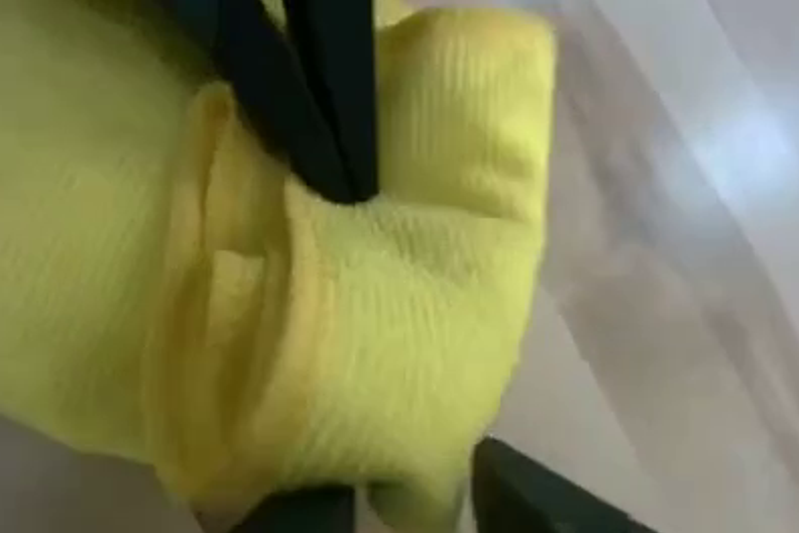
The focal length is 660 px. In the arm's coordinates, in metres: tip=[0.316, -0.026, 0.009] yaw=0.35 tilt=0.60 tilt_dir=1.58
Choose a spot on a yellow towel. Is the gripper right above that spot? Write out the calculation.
Yellow towel: at (23, 225)
Where the gripper would land: (431, 465)
Gap right in the image ~ -0.067 m
Gap up in the image ~ 0.038 m
Image right, in the arm's axes = (cos(yaw), sin(yaw)) = (cos(0.35), sin(0.35)) = (0.939, 0.343)
Image up, in the arm's axes = (-sin(yaw), cos(yaw)) = (-0.343, 0.939)
Move = gap right * image right + gap up * image up = -0.067 * (0.939, 0.343) + 0.038 * (-0.343, 0.939) = (-0.076, 0.013) m
Goal = tip + move = (0.316, -0.026) + (-0.076, 0.013) = (0.240, -0.013) m
Distance to move = sqrt((-0.076)**2 + 0.013**2) = 0.077 m
Lined up (within 0.02 m)? 0.077 >= 0.02, so no
